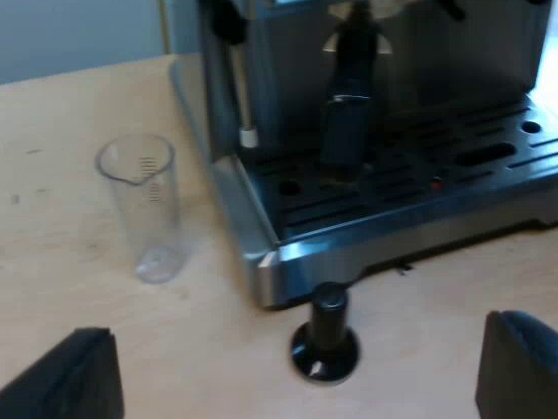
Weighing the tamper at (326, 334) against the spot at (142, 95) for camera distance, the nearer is the tamper at (326, 334).
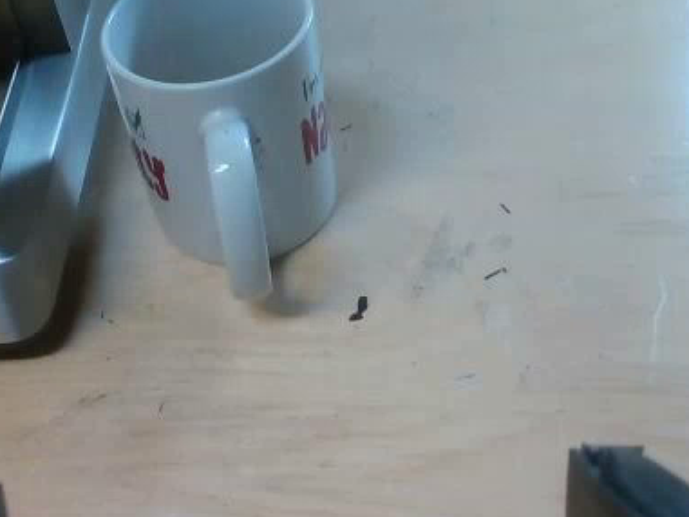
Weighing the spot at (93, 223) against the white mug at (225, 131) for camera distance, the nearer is the white mug at (225, 131).
